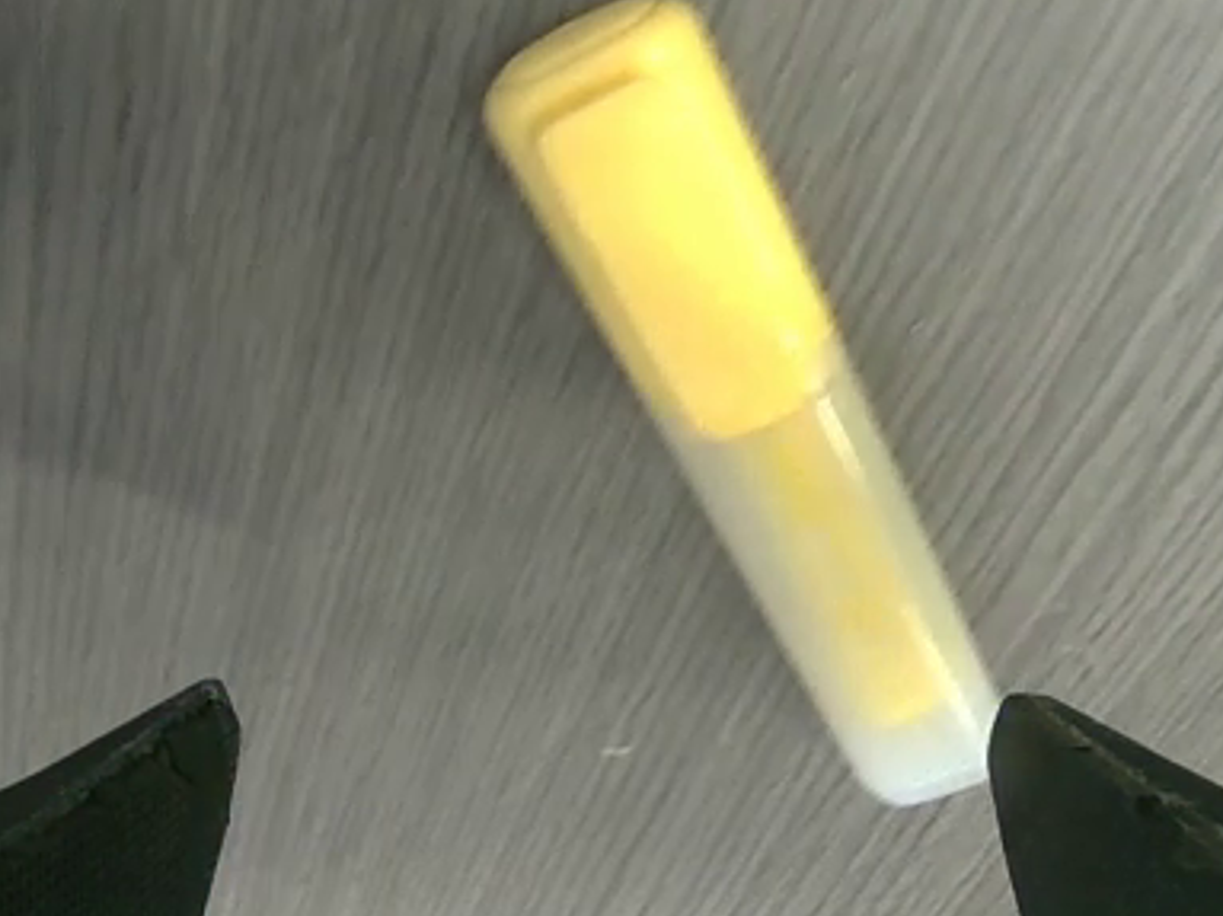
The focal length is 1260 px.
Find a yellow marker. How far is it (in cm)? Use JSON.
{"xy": [627, 145], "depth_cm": 12.3}
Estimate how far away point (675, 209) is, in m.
0.127
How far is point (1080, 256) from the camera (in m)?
0.148
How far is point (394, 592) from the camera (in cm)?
17.5
